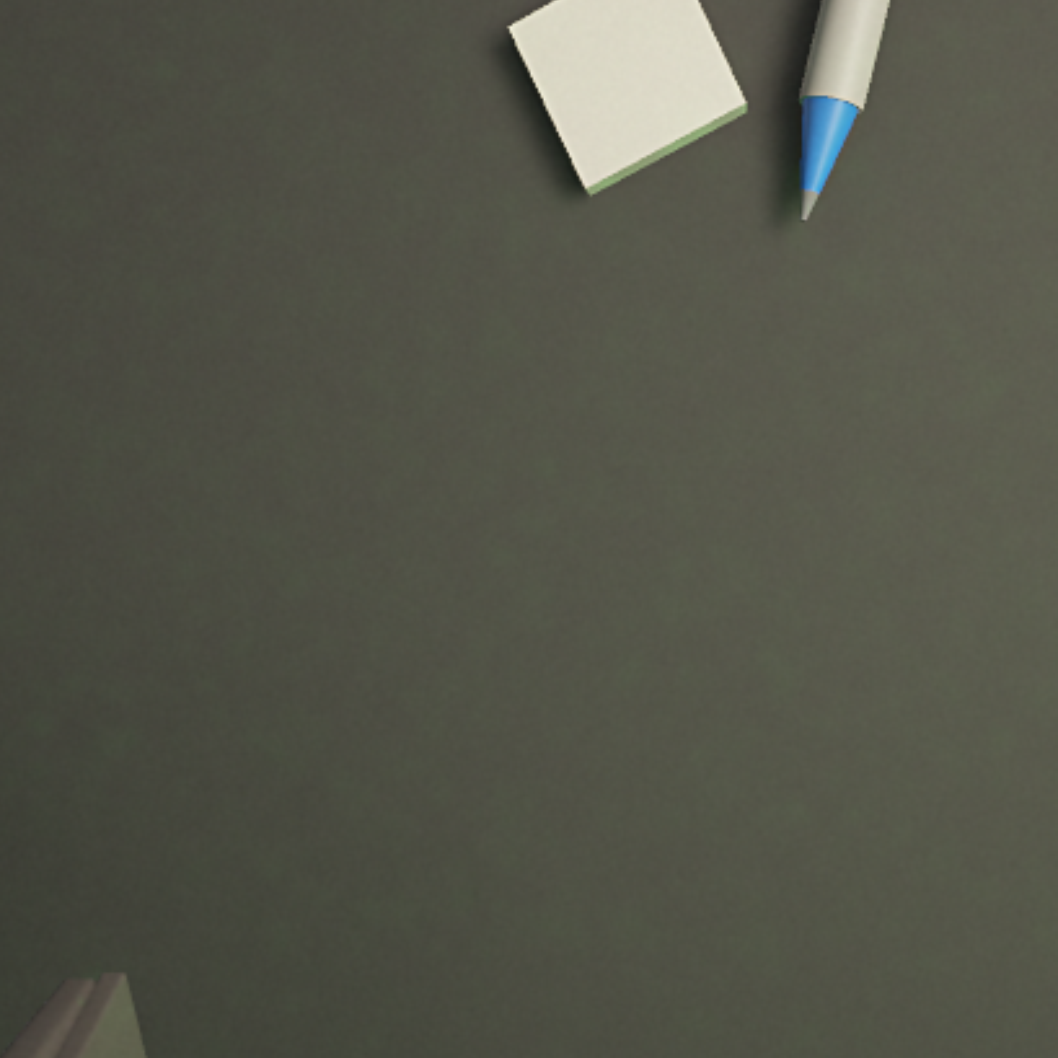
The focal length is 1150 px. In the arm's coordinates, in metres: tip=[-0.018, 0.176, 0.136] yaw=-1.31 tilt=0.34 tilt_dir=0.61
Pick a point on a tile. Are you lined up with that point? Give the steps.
Tile: pixel (629, 68)
Where the gripper would land: (720, 633)
Offset right in the image ~ -0.024 m
Offset up in the image ~ 0.154 m
Image right, in the arm's axes = (cos(yaw), sin(yaw)) = (cos(-1.31), sin(-1.31)) = (0.258, -0.966)
Image up, in the arm's axes = (-sin(yaw), cos(yaw)) = (0.966, 0.258)
Move = offset right * image right + offset up * image up = -0.024 * (0.258, -0.966) + 0.154 * (0.966, 0.258) = (0.143, 0.063) m
Goal = tip + move = (-0.018, 0.176) + (0.143, 0.063) = (0.125, 0.239) m
Distance to move = sqrt(0.143**2 + 0.063**2) = 0.156 m
Lined up (within 0.02 m)? 0.156 >= 0.02, so no
